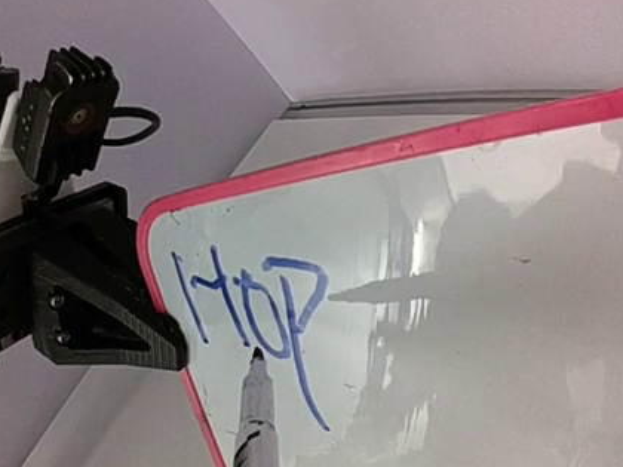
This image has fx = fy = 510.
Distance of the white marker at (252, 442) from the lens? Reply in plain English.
Estimated at 10.5 cm.
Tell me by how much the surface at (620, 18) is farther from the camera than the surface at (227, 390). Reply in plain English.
17.5 cm.
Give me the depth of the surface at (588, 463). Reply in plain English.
12.9 cm from the camera.
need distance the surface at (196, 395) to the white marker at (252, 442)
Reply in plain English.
Roughly 11.2 cm in a straight line.
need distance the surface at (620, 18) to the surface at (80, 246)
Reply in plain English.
Roughly 45.6 cm in a straight line.
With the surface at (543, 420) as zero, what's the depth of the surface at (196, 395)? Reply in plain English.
Roughly 7.3 cm farther from the camera.
